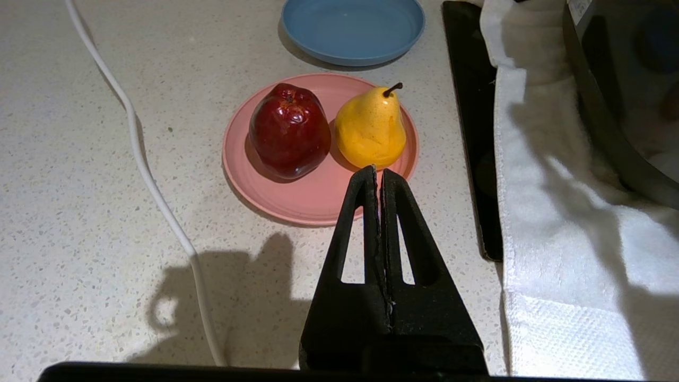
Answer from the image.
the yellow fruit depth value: 0.307 m.
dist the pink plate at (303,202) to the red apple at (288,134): 0.075 m.
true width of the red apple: 0.068 m.
